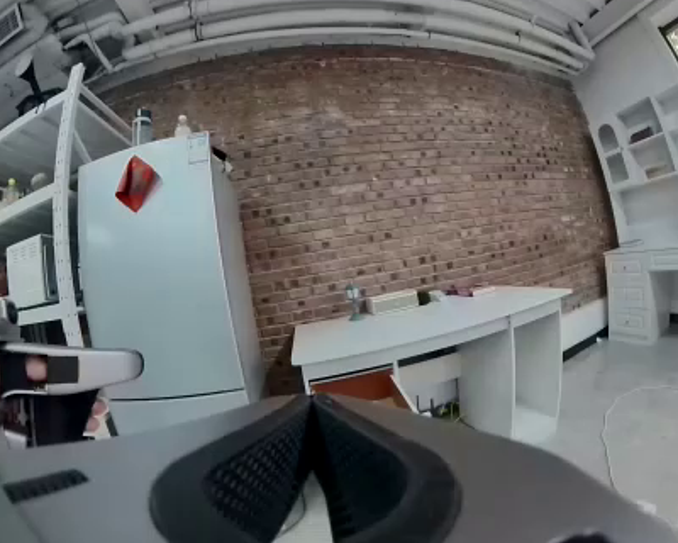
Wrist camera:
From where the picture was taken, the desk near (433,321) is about 0.97 m away.
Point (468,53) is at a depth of 1.63 m.
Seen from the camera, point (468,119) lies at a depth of 1.58 m.
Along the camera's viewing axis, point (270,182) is 1.33 m out.
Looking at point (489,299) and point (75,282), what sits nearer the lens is point (75,282).
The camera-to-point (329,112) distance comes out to 1.41 m.
